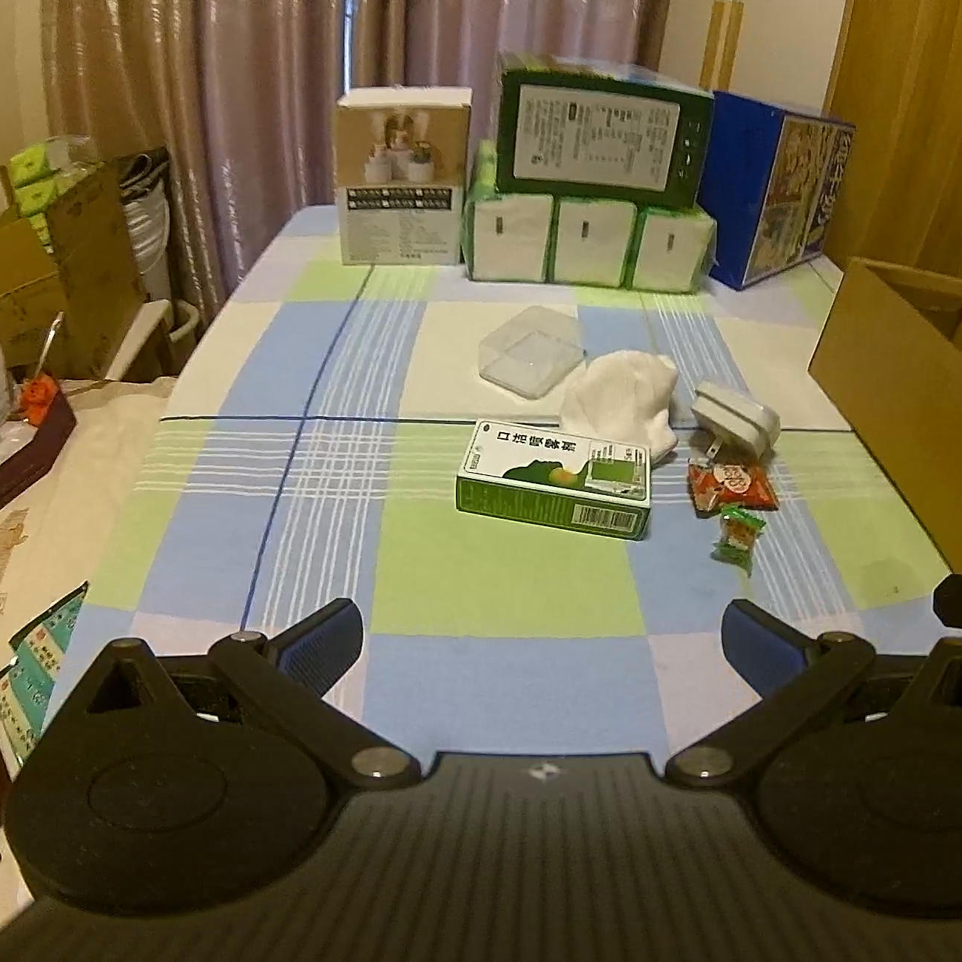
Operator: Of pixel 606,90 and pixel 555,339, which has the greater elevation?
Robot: Pixel 606,90
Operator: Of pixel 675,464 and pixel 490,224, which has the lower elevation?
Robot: Pixel 675,464
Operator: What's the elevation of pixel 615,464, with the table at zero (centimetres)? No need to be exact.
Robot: Approx. 3 cm
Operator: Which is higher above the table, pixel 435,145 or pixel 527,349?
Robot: Pixel 435,145
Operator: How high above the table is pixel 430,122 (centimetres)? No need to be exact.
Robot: Approx. 16 cm
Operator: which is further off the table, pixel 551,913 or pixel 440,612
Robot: Pixel 551,913
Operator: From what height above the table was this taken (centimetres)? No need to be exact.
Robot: Approx. 26 cm
